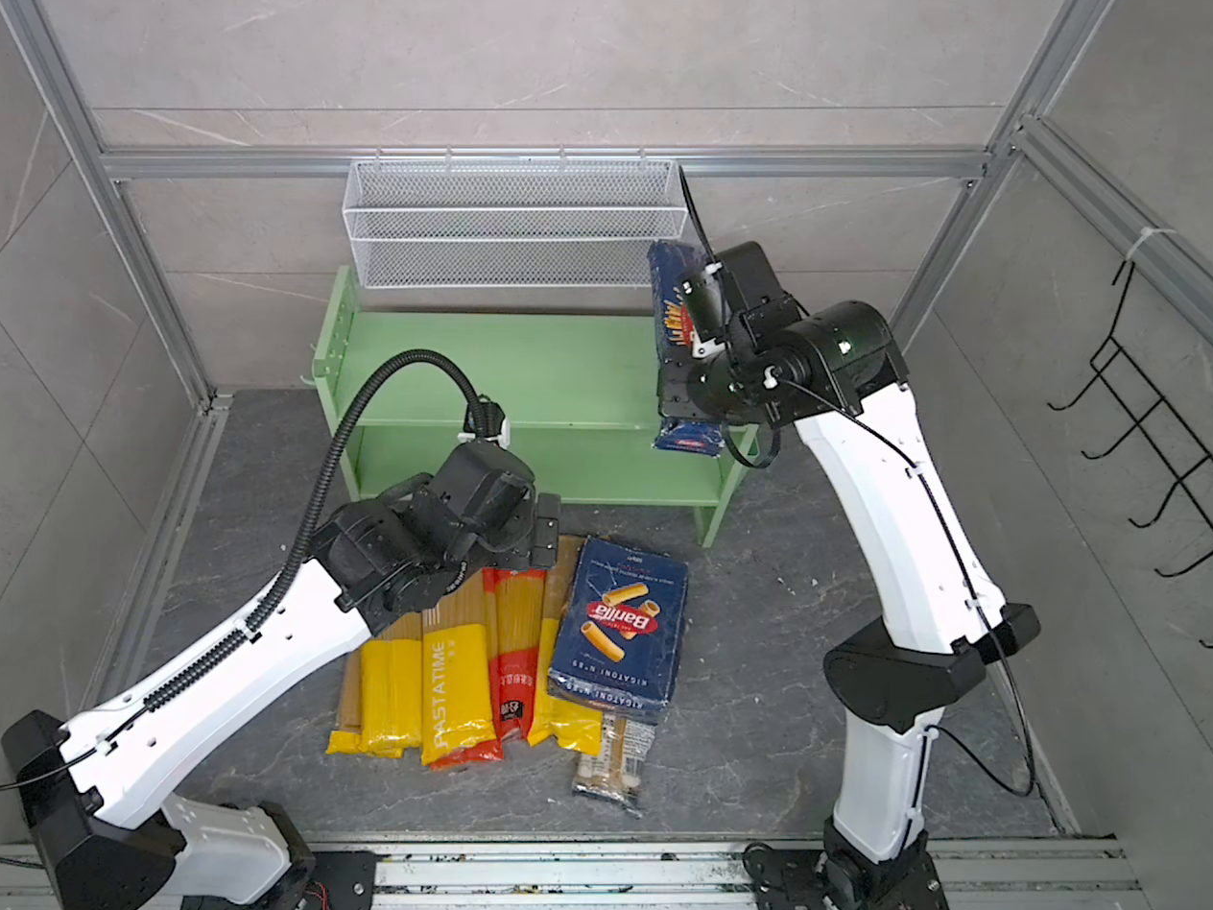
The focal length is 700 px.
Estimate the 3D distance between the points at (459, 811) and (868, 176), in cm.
98.4
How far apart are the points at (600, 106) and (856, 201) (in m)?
0.405
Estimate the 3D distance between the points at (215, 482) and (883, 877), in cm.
99.1
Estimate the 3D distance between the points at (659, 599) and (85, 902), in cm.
65.5
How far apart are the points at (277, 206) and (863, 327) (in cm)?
81.8
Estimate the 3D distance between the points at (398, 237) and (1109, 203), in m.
0.822
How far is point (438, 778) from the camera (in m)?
0.822
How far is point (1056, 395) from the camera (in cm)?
86.9
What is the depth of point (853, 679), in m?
0.534
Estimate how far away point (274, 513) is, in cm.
107.0
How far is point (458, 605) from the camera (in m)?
0.911
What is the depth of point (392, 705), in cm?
83.5
